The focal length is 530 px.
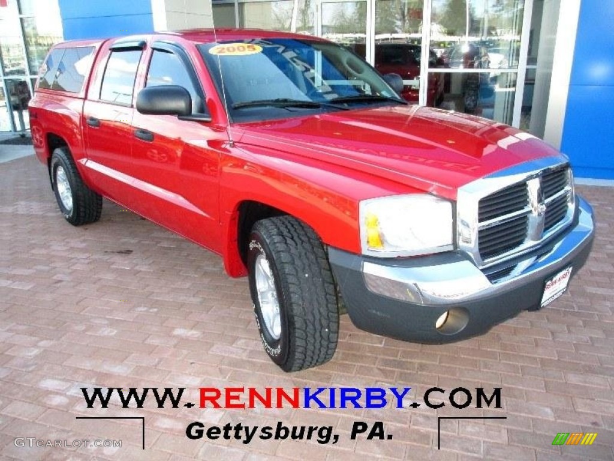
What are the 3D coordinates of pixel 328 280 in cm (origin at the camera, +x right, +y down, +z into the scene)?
(11, 25, 264)

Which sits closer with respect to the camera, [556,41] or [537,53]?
[556,41]

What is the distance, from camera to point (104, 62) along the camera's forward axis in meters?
4.66

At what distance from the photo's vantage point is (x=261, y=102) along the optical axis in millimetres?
3271

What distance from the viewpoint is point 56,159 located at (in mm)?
5590

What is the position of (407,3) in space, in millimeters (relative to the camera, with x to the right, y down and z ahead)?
(1770, -3990, 9266)

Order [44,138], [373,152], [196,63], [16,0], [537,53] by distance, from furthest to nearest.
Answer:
[16,0]
[537,53]
[44,138]
[196,63]
[373,152]

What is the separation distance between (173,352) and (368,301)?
1487 mm

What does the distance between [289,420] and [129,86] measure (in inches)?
114

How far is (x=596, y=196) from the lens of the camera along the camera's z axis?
628 cm

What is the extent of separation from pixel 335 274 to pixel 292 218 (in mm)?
513

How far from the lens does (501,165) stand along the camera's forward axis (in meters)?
2.48

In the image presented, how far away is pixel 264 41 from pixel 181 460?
107 inches

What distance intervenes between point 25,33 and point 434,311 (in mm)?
12862

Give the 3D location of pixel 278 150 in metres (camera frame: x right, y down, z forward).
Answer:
(-0.15, -0.42, 2.79)

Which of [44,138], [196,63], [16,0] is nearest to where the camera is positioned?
[196,63]

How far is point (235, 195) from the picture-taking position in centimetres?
302

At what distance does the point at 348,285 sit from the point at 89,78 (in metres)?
3.71

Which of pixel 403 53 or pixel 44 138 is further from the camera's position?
pixel 403 53

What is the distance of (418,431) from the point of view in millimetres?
2537

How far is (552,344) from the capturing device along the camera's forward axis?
10.6ft

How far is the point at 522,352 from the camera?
3166 millimetres

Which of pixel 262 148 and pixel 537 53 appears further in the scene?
pixel 537 53
